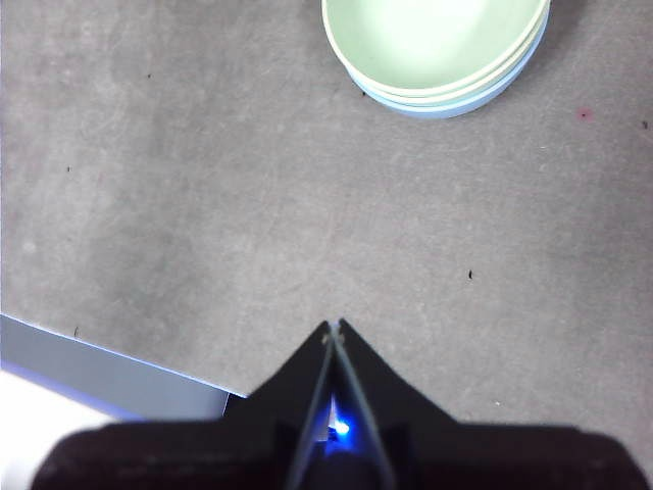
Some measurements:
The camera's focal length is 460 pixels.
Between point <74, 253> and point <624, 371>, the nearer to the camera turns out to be point <624, 371>.
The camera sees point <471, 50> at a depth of 32.3 cm.
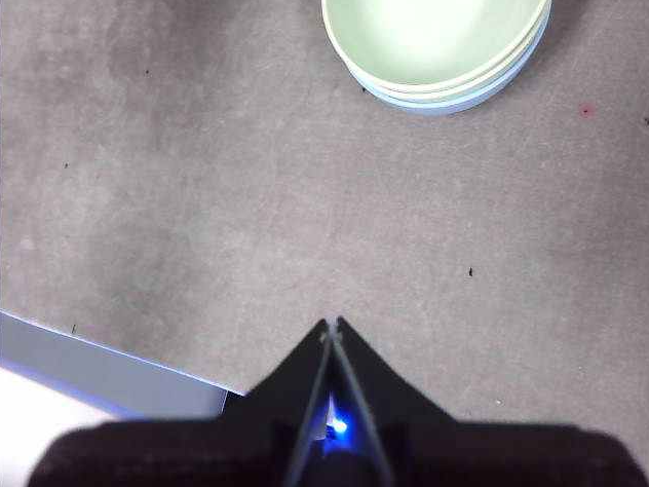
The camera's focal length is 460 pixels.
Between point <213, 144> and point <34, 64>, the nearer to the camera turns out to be point <213, 144>.
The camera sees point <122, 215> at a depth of 42.9 cm.
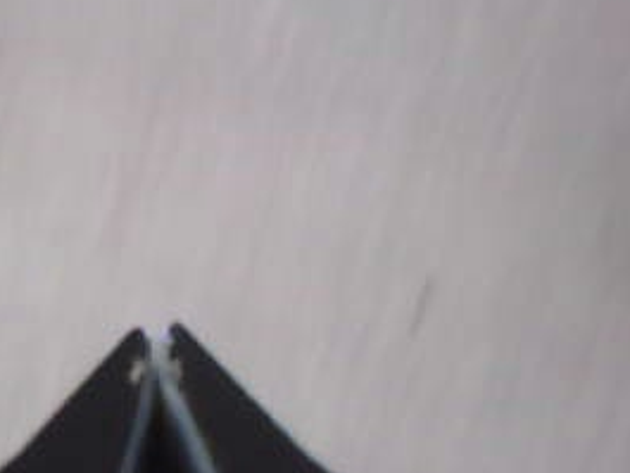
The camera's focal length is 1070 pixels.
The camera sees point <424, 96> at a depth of 35.6 cm.
